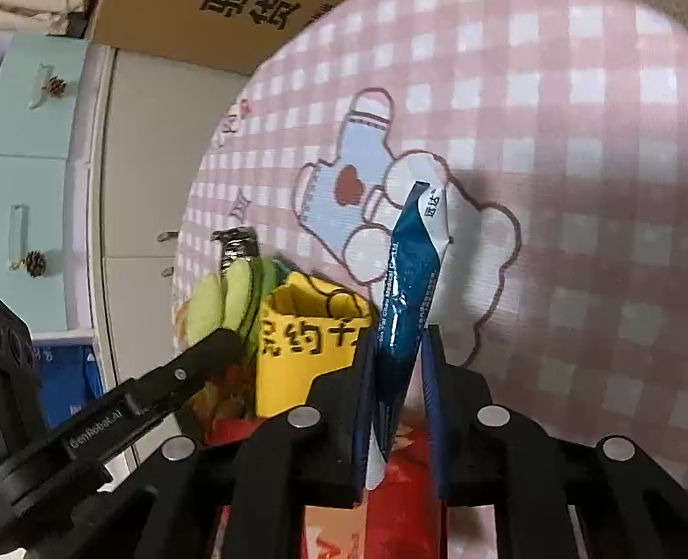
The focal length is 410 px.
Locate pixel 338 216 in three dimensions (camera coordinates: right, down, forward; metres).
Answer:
(-0.003, -0.031, 0.199)

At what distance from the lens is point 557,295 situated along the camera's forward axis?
0.118 meters

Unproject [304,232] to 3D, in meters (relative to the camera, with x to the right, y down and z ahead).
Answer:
(-0.021, -0.026, 0.222)

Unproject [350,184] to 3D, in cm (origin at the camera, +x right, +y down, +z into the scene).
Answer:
(0.3, -4.5, 19.1)

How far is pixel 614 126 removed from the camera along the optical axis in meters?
0.097

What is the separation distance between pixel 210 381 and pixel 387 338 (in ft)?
0.438

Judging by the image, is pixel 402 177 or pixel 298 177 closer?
pixel 402 177

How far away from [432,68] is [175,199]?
73.9 centimetres

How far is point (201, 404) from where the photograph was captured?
0.727ft

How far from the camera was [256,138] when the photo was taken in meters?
0.262

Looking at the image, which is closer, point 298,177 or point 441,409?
point 441,409

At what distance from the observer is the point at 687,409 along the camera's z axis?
0.278ft

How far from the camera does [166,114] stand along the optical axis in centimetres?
80.7

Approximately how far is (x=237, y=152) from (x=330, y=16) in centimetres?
12.4

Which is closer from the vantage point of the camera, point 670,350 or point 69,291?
point 670,350

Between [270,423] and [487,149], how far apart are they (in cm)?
11.3

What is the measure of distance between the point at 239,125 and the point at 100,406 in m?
0.218

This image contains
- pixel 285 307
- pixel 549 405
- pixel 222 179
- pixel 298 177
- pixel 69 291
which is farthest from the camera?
pixel 69 291

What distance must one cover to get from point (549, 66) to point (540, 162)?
3.4cm

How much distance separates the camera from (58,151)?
2.334 feet

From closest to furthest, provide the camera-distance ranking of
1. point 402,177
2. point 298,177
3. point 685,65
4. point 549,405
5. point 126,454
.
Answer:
point 685,65 → point 549,405 → point 402,177 → point 298,177 → point 126,454

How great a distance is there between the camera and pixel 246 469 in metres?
0.068

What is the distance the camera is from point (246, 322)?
219mm
